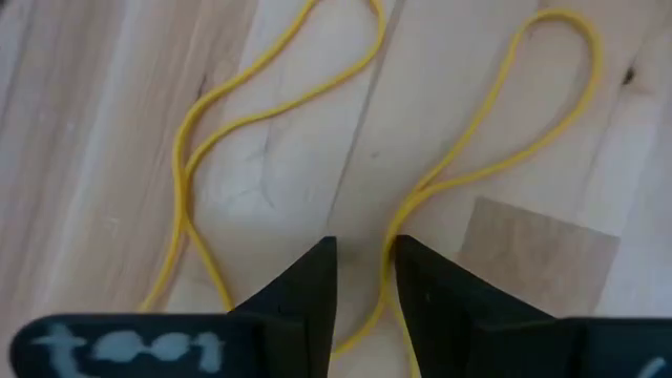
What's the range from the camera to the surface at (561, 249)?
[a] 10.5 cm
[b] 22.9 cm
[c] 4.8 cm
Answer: [a]
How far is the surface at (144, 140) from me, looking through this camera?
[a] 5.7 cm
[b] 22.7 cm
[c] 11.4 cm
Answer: [c]
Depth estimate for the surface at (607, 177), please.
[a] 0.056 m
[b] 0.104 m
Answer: [b]
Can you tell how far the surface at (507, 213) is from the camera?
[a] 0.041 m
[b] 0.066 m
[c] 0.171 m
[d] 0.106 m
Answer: [d]
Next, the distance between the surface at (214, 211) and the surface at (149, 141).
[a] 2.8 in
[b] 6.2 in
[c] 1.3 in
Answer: [c]
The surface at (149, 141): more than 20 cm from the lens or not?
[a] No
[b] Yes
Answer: [a]
